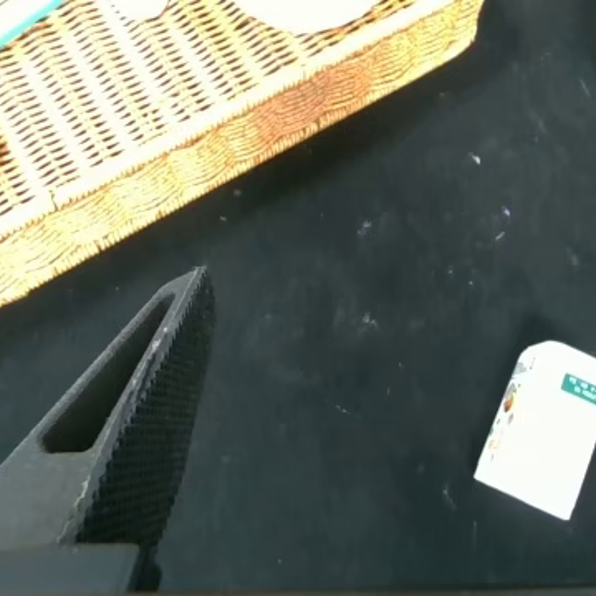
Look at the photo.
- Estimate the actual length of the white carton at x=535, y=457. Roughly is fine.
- 8 centimetres
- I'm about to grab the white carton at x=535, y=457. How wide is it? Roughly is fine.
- 5 centimetres
